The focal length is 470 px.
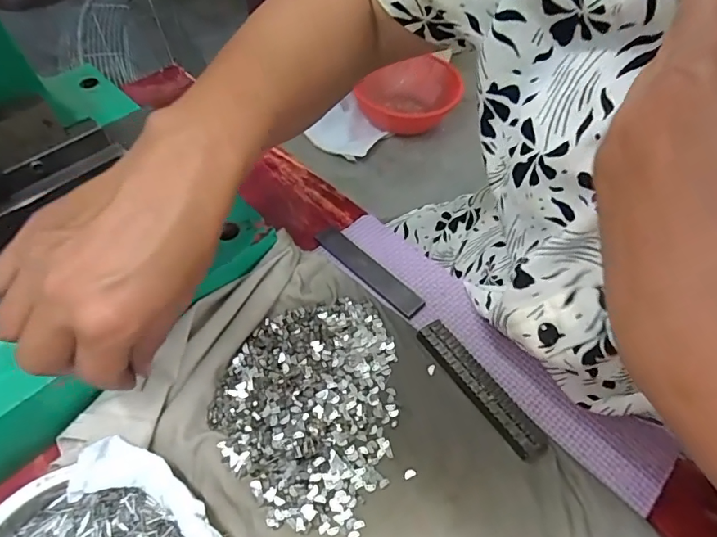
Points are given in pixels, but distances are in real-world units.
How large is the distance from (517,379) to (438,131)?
52.68 inches

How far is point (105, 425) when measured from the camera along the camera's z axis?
261mm

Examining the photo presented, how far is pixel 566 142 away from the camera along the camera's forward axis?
239mm

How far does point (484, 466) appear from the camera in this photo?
27.3 cm

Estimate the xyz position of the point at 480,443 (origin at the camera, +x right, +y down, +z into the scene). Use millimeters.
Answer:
(73, 105, 280)

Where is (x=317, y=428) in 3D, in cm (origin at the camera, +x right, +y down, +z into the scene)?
(-2.4, 9.5, 27.8)

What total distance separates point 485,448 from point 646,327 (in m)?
0.161

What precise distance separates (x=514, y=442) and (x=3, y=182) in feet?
1.051

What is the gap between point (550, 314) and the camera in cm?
25.5

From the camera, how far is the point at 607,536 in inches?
10.07

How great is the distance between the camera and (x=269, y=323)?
0.316m

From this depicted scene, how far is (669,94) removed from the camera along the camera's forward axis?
0.454 feet

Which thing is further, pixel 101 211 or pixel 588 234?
pixel 588 234

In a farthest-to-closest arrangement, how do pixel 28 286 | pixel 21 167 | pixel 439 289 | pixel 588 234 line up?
pixel 439 289 → pixel 21 167 → pixel 588 234 → pixel 28 286

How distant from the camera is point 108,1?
0.898 metres

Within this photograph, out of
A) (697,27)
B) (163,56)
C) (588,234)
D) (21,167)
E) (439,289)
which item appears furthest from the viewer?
(163,56)

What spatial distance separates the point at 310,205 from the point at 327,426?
0.636 ft

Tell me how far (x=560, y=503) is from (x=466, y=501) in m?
0.054

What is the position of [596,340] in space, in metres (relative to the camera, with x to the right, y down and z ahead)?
(0.117, 0.036, 0.230)

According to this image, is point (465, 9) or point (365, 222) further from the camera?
point (365, 222)

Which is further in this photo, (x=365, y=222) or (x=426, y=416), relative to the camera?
(x=365, y=222)

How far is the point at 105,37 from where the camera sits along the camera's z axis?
946 millimetres

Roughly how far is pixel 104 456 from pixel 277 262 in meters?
0.149
